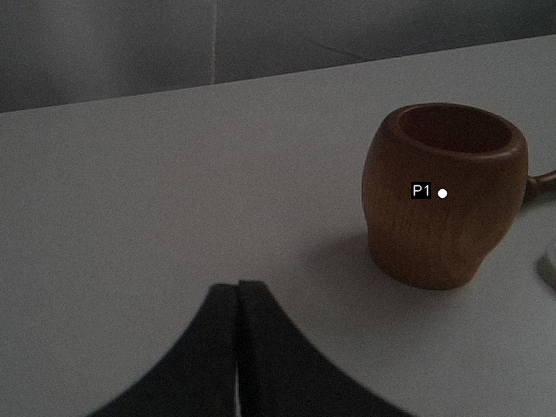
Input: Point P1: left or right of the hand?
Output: right
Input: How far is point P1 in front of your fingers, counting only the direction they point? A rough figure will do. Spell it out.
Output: sixteen centimetres
